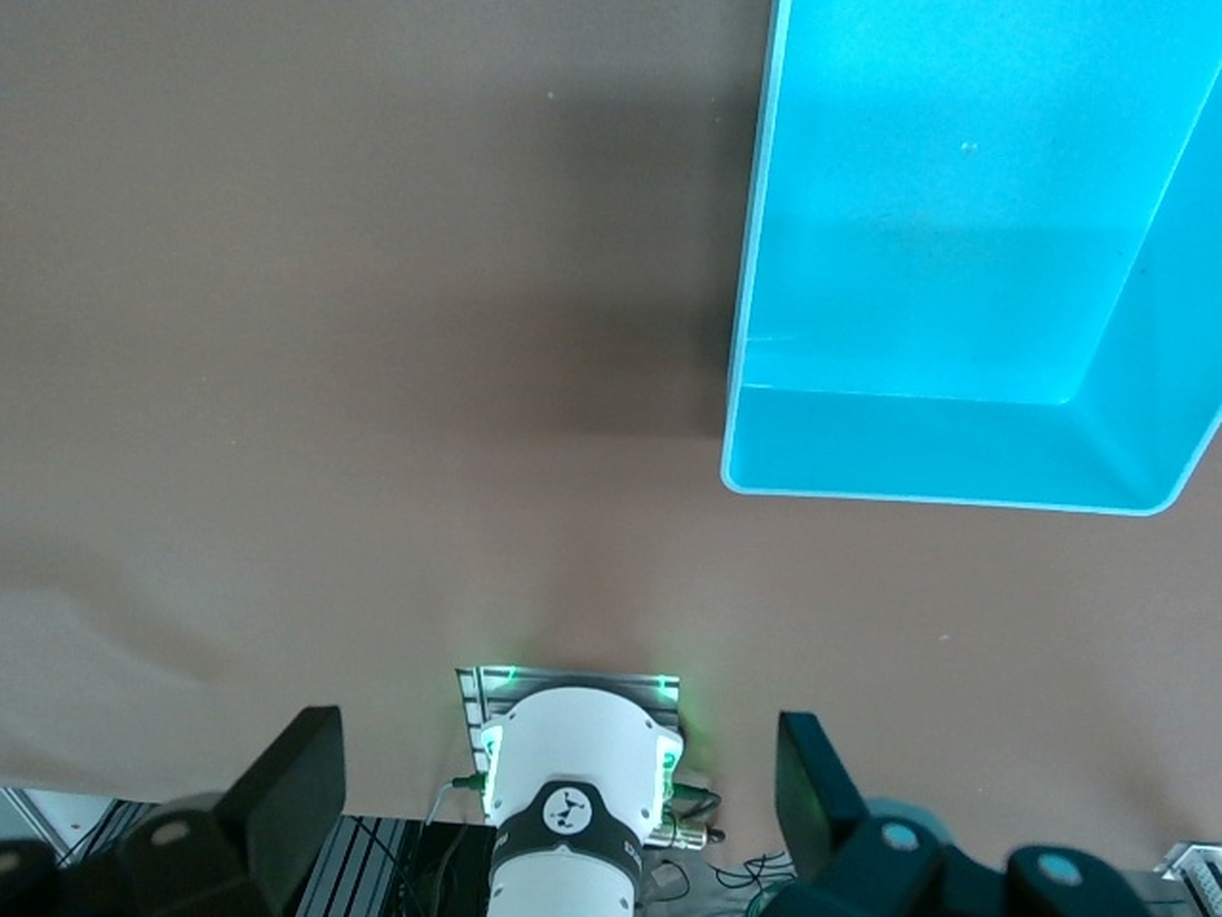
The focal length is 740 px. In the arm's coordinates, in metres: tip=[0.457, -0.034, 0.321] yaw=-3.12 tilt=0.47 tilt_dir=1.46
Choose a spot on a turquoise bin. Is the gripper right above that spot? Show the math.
Turquoise bin: pixel (982, 285)
Spot straight below the gripper: (625, 263)
Offset right in the picture ≈ 0.207 m
Offset up in the picture ≈ -0.009 m
Picture right, in the arm's axes = (cos(yaw), sin(yaw)) = (cos(-3.12), sin(-3.12)) = (-1.000, -0.022)
Picture up, in the arm's axes = (-sin(yaw), cos(yaw)) = (0.022, -1.000)
Move = offset right · picture right + offset up · picture up = 0.207 · (-1.000, -0.022) + (-0.009) · (0.022, -1.000) = (-0.207, 0.004) m
Goal = tip + move = (0.457, -0.034) + (-0.207, 0.004) = (0.250, -0.030) m
Length of the move = √((-0.207)² + 0.004²) = 0.207 m
Lined up (within 0.02 m)? 0.207 ≥ 0.02, so no
